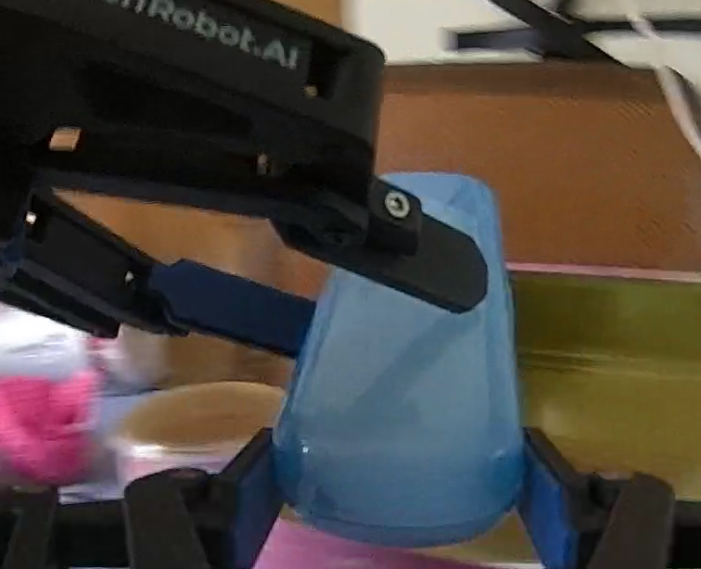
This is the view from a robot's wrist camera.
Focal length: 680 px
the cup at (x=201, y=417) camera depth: 29.6cm.
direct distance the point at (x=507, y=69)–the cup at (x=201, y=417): 34.0cm.
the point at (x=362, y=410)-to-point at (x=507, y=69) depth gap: 35.6cm.
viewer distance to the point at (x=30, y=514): 7.9cm.
